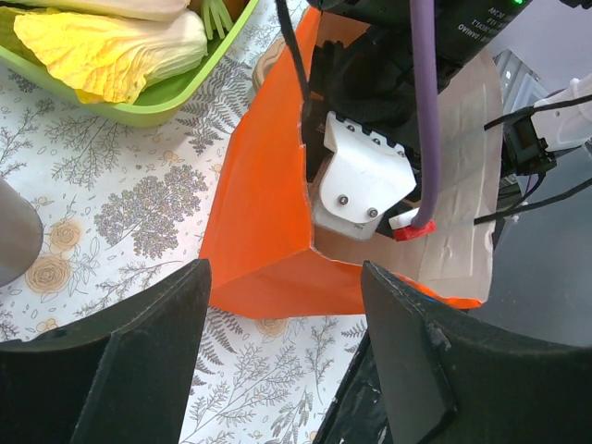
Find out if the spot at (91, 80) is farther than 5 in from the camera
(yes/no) yes
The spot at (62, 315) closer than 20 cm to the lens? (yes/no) no
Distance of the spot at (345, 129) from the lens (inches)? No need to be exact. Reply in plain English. In camera coordinates, the spot at (345, 129) has a depth of 9 in.
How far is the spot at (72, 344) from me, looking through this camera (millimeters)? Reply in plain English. From the viewpoint of this photo, the spot at (72, 344) is 64 mm away.
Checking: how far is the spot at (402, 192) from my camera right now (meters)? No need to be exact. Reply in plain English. The distance between the lens and the spot at (402, 192) is 0.20 m.
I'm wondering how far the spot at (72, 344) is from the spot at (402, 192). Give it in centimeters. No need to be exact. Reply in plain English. The straight-line distance between the spot at (402, 192) and the spot at (72, 344) is 18 cm.
